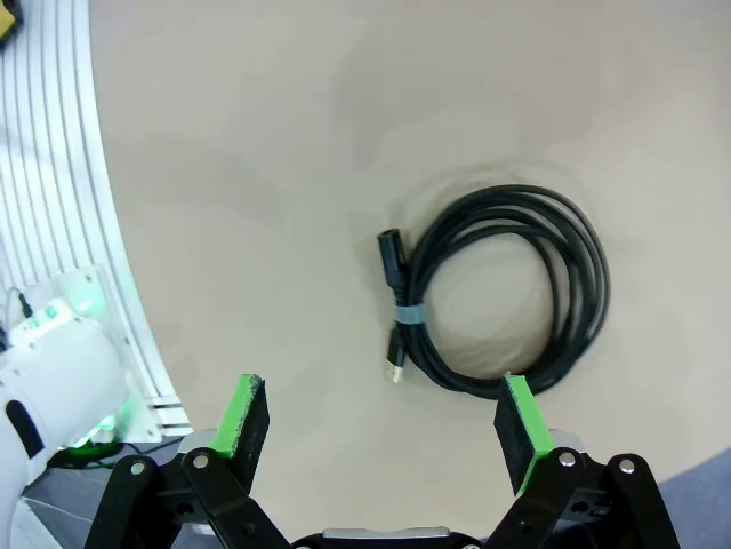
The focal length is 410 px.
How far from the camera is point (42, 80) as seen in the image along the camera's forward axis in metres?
0.356

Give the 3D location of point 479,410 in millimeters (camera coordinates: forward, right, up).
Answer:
(281, 80, -90)

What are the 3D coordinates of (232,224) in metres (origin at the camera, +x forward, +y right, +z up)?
(0.253, -0.087, 0.039)

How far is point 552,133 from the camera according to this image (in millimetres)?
228

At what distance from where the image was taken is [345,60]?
223mm

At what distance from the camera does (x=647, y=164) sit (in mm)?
228

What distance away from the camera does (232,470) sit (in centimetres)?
9.6

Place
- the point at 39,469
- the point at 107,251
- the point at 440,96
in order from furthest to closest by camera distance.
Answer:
the point at 107,251 → the point at 39,469 → the point at 440,96

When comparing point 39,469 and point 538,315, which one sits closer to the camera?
point 538,315

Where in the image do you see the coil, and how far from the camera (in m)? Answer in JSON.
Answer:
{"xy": [418, 317], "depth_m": 0.241}

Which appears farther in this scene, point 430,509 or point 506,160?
point 430,509

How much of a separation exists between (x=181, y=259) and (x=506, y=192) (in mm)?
214

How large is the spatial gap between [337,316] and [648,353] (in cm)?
23.8

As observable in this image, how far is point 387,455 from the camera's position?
0.295 m

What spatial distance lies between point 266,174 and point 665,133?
0.273 meters

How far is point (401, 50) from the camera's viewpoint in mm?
219

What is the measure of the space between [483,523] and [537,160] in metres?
0.299

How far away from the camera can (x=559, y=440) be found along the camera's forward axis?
0.099 m
